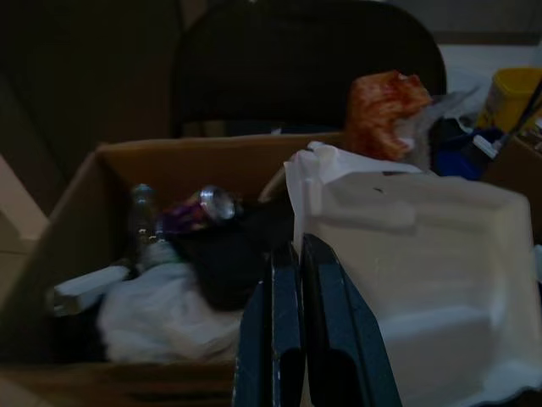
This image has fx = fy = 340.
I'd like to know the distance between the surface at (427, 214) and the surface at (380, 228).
2.2 centimeters
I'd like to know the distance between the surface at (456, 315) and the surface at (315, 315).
8.9 centimeters
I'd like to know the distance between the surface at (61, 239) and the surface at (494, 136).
141.1 centimeters
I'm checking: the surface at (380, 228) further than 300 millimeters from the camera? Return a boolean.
false
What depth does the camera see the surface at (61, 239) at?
38.5 centimeters
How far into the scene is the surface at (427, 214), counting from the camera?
13.9 centimeters
